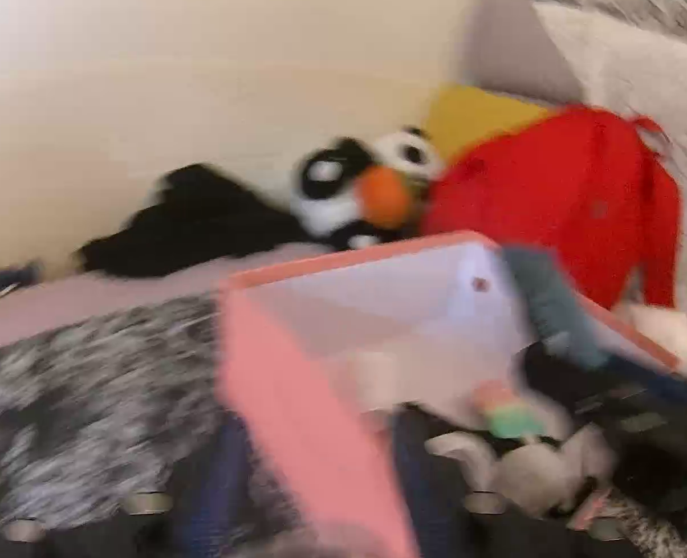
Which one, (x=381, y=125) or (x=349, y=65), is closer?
(x=349, y=65)

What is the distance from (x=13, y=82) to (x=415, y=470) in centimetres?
68.2

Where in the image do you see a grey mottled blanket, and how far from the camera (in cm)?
(80,380), 33.8 cm

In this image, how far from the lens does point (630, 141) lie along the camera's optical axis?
49.6cm

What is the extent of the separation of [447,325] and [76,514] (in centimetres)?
46.5

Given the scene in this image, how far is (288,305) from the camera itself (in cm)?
36.9

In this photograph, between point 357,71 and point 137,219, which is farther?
point 357,71

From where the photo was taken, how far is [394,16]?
0.696 meters

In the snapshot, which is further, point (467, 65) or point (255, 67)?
point (467, 65)

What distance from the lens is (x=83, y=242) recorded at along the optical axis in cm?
57.3

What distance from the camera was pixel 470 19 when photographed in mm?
792

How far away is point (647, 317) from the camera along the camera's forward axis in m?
0.518

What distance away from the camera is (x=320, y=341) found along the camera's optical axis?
0.415 meters

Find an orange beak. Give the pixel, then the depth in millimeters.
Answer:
(365, 186), 638 millimeters

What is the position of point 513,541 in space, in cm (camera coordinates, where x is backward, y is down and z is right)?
(-6.0, 4.9, 3.4)

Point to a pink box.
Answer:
(263, 380)

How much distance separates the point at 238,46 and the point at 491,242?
50.3 cm

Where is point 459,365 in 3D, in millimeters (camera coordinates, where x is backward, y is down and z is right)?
(-447, 98, 136)

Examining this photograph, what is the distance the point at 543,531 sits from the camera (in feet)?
0.208

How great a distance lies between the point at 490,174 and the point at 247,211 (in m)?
0.388

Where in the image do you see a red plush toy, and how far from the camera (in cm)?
(559, 198), 51.8 cm
